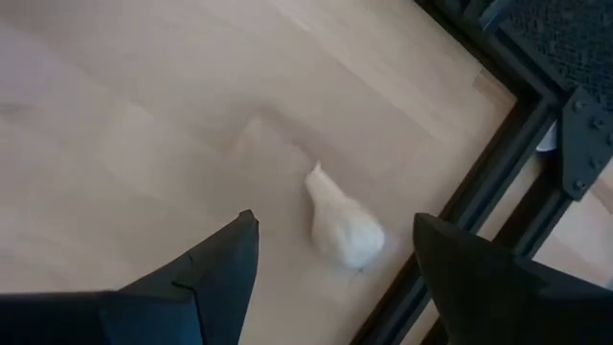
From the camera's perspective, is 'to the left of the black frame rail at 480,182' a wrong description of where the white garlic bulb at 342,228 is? No
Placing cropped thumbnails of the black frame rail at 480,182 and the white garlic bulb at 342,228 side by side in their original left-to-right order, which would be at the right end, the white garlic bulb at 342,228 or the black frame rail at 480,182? The black frame rail
